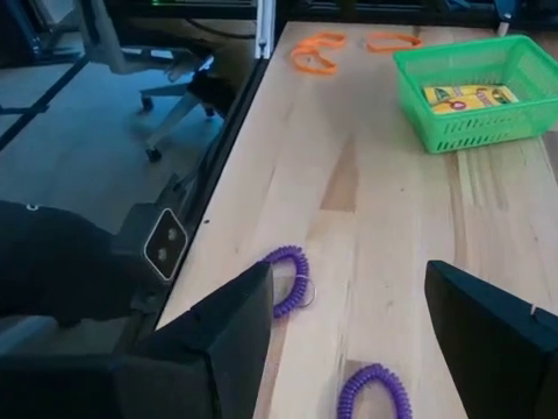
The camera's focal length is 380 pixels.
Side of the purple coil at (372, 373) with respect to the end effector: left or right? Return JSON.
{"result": "right"}
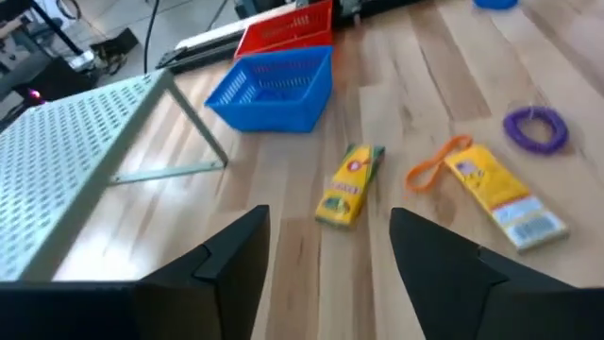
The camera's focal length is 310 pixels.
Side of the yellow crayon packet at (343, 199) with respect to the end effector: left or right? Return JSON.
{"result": "right"}
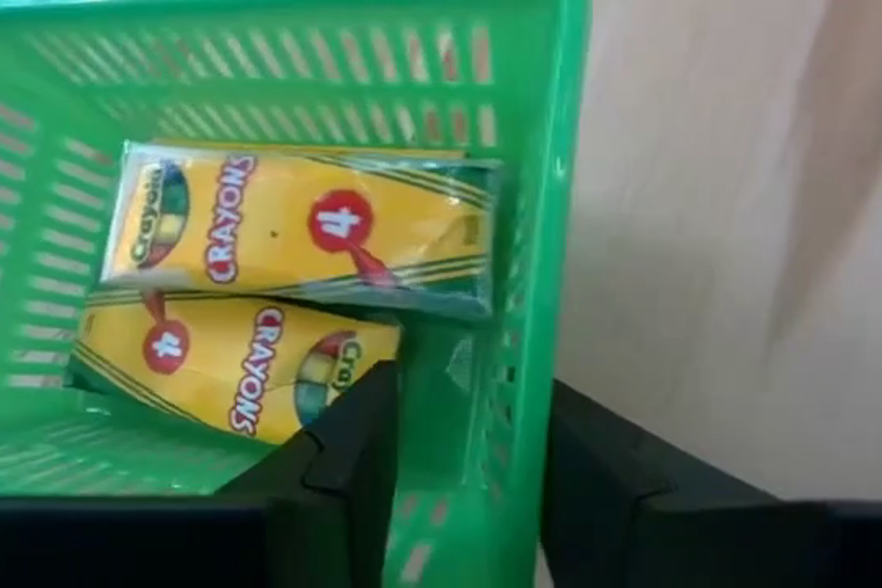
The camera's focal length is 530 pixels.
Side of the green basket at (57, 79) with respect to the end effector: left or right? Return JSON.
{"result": "left"}
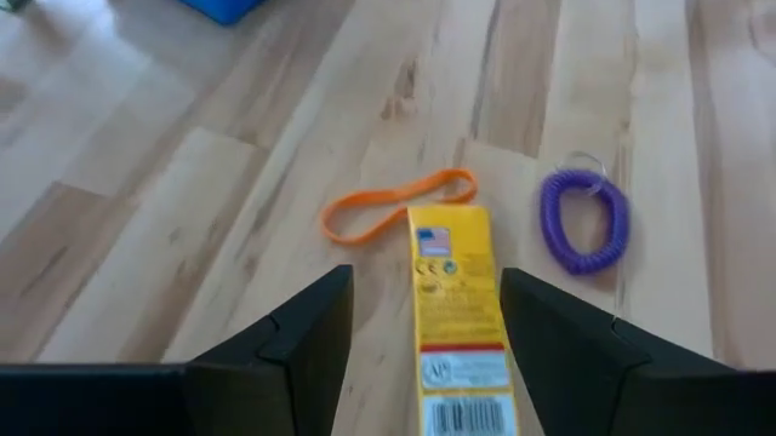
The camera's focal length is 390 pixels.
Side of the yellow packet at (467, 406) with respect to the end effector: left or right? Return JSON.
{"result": "right"}
